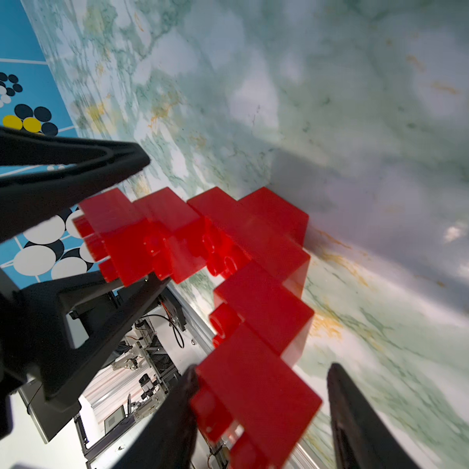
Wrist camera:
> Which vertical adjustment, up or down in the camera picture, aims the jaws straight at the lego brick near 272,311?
Up.
